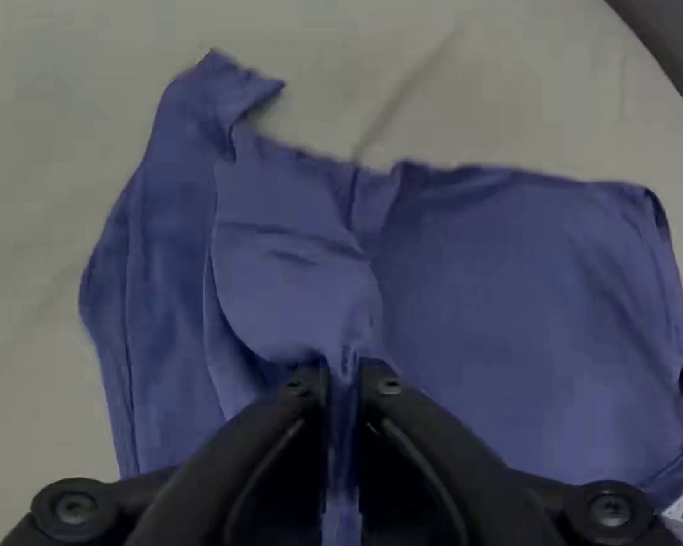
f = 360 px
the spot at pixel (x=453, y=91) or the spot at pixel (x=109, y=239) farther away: spot at pixel (x=453, y=91)
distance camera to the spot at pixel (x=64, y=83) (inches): 9.3
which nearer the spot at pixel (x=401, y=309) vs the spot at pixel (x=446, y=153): spot at pixel (x=401, y=309)
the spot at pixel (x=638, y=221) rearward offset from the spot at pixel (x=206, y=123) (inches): 3.6
